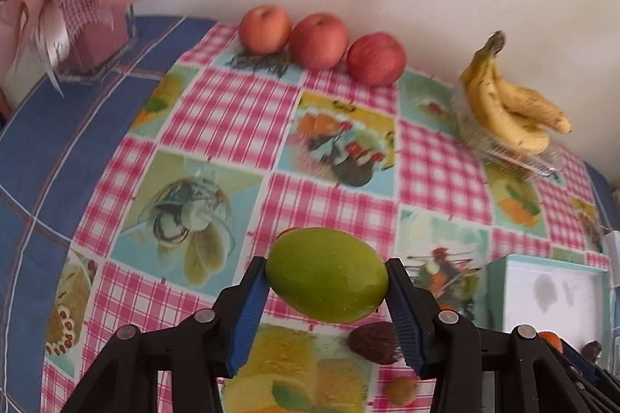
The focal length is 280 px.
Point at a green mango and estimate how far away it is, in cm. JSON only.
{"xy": [326, 274], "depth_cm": 9.1}
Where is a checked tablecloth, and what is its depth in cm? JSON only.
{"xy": [237, 116], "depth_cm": 27.1}
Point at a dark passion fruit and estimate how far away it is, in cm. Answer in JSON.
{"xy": [373, 342], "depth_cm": 17.7}
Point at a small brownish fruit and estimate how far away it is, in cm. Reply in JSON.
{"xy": [401, 390], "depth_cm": 16.2}
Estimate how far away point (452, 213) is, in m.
0.268
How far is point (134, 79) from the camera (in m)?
0.275
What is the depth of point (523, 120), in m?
0.305
